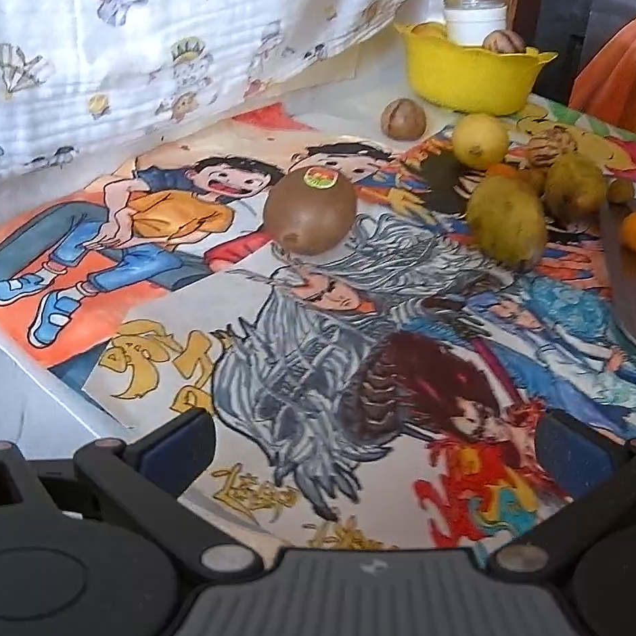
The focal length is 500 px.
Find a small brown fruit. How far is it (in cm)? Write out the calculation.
Location: (308, 214)
Opposite edges: (295, 253), (324, 167)
Size in pixels = √((324 − 295)² + (253 − 167)²) = 91 px
Real size ≈ 5.3 cm
Depth = focal length × real size ÷ size in pixels = 500 × 5.3 ÷ 91 = 29.1 cm
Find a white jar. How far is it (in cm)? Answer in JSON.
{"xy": [473, 18], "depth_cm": 54.3}
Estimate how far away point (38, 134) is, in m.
0.241
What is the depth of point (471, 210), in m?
0.323
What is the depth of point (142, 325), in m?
0.212
